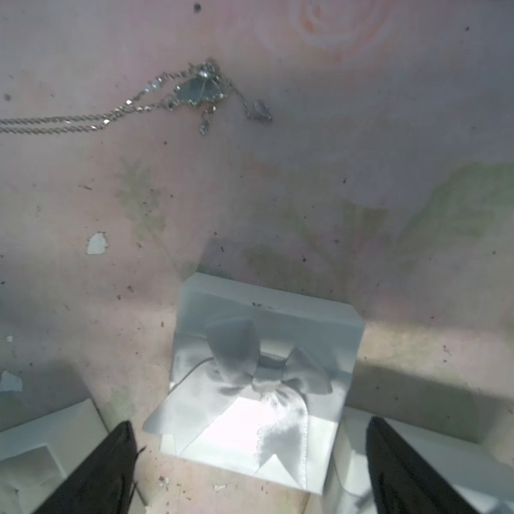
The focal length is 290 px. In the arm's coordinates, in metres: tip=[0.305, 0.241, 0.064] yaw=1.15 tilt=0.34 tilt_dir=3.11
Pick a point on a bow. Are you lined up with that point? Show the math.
Bow: at (236, 368)
Where the gripper would land: (253, 389)
Gap right in the image ≈ -0.007 m
Gap up in the image ≈ 0.009 m
Image right, in the arm's axes = (cos(yaw), sin(yaw)) = (cos(1.15), sin(1.15)) = (0.408, 0.913)
Image up, in the arm's axes = (-sin(yaw), cos(yaw)) = (-0.913, 0.408)
Move = gap right × image right + gap up × image up = -0.007 × (0.408, 0.913) + 0.009 × (-0.913, 0.408) = (-0.011, -0.003) m
Goal = tip + move = (0.305, 0.241) + (-0.011, -0.003) = (0.294, 0.238) m
Length of the move = √((-0.011)² + (-0.003)²) = 0.011 m
Lined up (within 0.02 m)? 0.011 < 0.02, so yes
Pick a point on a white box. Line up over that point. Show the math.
White box: at (13, 470)
Where the gripper would land: (253, 389)
Gap right in the image ≈ -0.119 m
Gap up in the image ≈ -0.051 m
Image right, in the arm's axes = (cos(yaw), sin(yaw)) = (cos(1.15), sin(1.15)) = (0.408, 0.913)
Image up, in the arm's axes = (-sin(yaw), cos(yaw)) = (-0.913, 0.408)
Move = gap right × image right + gap up × image up = -0.119 × (0.408, 0.913) + (-0.051) × (-0.913, 0.408) = (-0.002, -0.129) m
Goal = tip + move = (0.305, 0.241) + (-0.002, -0.129) = (0.303, 0.112) m
Length of the move = √((-0.002)² + (-0.129)²) = 0.129 m
Lined up to begin with (within 0.02 m)? 0.129 ≥ 0.02, so no
